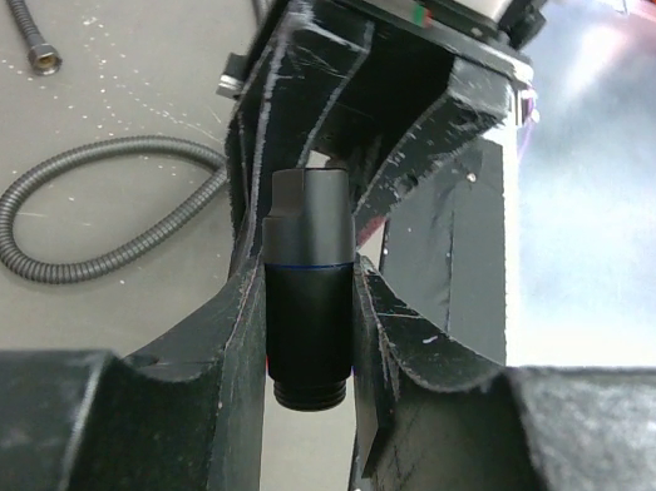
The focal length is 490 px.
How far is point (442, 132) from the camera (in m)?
0.145
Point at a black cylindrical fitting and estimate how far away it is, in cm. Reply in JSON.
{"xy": [306, 337], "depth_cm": 12.5}
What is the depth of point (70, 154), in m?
0.381
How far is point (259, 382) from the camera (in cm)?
11.8
